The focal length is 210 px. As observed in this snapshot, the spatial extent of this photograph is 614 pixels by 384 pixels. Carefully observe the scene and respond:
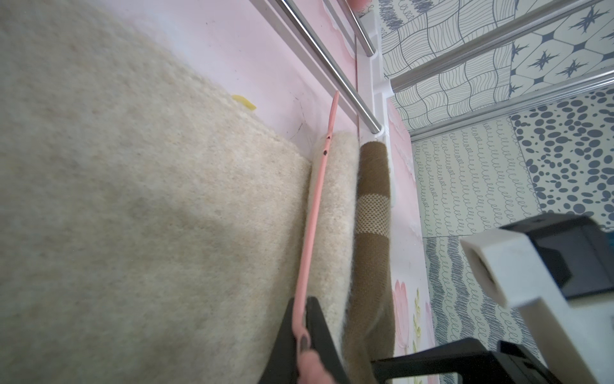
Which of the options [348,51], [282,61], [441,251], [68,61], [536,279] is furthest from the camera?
[441,251]

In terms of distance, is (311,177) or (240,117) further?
(311,177)

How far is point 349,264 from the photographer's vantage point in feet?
0.507

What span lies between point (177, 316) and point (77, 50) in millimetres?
106

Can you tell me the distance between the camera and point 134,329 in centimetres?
8.2

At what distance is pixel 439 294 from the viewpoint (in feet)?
1.978

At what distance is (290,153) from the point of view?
166 millimetres

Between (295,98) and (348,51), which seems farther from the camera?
(348,51)

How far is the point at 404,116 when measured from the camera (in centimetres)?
71.9

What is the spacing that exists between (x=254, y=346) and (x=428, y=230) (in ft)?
2.275

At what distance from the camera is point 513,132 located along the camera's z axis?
61.5 cm

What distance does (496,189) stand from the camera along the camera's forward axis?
59.7 centimetres

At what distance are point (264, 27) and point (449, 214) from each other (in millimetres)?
685

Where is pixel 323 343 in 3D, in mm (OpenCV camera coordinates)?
(6, 46, 68)

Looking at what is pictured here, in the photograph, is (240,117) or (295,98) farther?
(295,98)

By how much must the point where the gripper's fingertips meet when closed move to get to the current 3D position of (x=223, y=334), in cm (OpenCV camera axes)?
(-4.0, 1.8, 1.1)

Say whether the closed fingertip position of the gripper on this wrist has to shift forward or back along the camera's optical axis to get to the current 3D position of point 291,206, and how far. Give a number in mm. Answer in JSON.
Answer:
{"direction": "forward", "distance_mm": 63}

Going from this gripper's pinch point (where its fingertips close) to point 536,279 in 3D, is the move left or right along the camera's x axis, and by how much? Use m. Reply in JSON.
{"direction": "right", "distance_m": 0.126}

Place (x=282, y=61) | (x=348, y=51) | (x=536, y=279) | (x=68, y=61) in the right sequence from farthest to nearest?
(x=348, y=51) > (x=282, y=61) > (x=536, y=279) > (x=68, y=61)

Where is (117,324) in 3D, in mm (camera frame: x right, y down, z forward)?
(-68, 47, 78)

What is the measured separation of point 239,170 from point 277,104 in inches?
4.22

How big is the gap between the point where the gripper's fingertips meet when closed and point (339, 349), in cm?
6.1

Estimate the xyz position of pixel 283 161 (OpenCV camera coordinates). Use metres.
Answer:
(-0.015, -0.019, 0.160)

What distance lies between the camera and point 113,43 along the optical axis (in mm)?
91

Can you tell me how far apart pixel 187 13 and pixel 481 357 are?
0.987ft

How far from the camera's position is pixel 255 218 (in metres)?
0.132

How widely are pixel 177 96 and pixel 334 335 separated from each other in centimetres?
15.3
